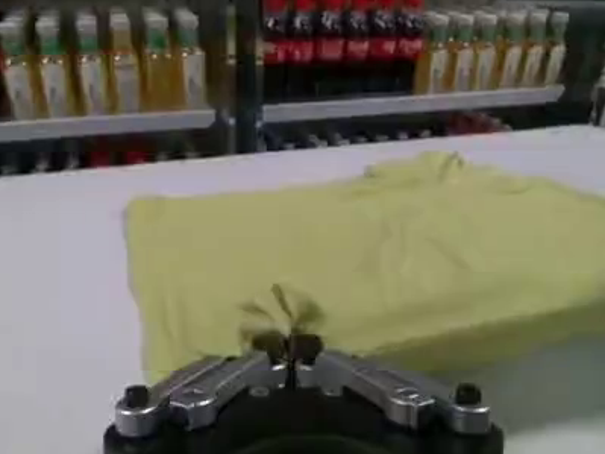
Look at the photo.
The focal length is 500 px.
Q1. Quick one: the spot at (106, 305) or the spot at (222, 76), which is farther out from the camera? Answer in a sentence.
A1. Of the spot at (222, 76) and the spot at (106, 305), the more distant from the viewpoint is the spot at (222, 76).

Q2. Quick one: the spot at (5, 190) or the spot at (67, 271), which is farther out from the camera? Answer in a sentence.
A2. Of the spot at (67, 271) and the spot at (5, 190), the more distant from the viewpoint is the spot at (5, 190).

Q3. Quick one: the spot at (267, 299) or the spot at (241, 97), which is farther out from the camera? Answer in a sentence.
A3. Of the spot at (241, 97) and the spot at (267, 299), the more distant from the viewpoint is the spot at (241, 97).

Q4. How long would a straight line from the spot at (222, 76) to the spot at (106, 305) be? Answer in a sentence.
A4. The direct distance between the spot at (222, 76) and the spot at (106, 305) works out to 78.3 cm.

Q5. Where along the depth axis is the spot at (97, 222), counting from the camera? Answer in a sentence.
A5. The spot at (97, 222) appears at a camera distance of 48.0 cm.

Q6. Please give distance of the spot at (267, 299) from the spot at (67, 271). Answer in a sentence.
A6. The spot at (267, 299) and the spot at (67, 271) sit about 17.0 cm from each other.

